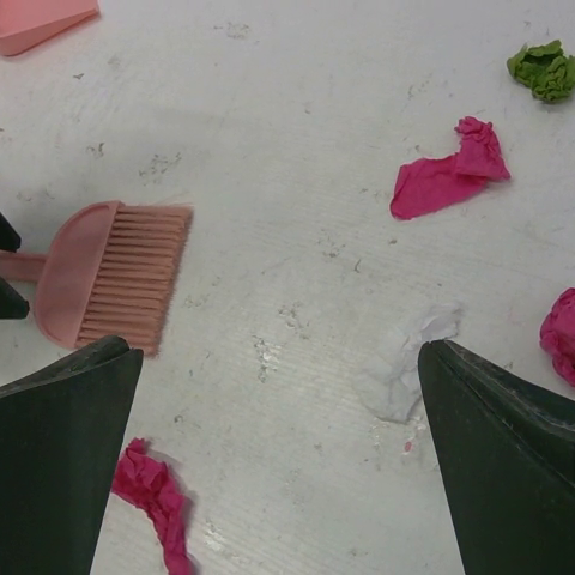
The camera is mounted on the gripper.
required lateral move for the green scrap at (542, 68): right
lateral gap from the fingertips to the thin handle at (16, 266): 21.9 centimeters to the left
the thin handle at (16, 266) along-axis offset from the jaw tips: 20.5 centimeters
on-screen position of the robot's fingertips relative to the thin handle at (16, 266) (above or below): below
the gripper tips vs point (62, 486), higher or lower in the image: higher
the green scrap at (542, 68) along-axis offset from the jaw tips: 25.5 centimeters
